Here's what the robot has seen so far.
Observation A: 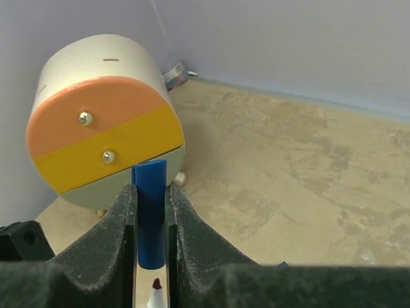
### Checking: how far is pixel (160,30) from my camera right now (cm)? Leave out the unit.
91.2

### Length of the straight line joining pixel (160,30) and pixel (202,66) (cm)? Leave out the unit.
12.7

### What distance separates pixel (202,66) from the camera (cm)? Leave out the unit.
92.0

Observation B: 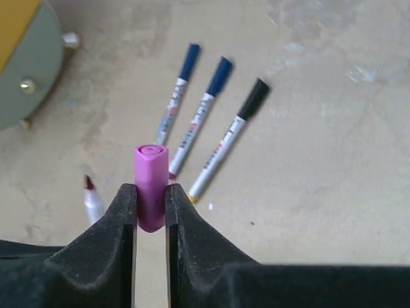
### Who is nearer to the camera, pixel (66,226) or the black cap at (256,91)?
black cap at (256,91)

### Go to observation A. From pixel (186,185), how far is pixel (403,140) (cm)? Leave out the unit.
34.1

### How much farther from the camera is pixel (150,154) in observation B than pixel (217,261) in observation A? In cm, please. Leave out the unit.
5.5

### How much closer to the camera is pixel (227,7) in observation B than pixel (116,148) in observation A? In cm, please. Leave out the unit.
14.2

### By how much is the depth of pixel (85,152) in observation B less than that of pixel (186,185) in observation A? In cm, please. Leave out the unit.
17.1

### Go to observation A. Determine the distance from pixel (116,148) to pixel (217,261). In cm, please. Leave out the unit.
52.6

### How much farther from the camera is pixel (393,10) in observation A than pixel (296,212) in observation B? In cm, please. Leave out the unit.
21.4

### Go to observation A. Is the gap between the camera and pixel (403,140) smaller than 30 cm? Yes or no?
no

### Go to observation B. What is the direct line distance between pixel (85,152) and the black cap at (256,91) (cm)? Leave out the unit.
25.3

